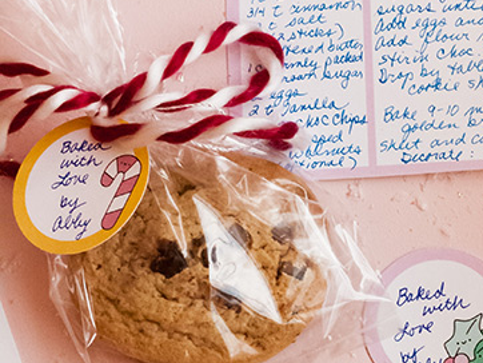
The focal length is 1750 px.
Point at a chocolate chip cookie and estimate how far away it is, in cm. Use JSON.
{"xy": [208, 266], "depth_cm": 56.4}
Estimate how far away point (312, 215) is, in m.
0.579
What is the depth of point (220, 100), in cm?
57.1
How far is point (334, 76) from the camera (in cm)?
59.4
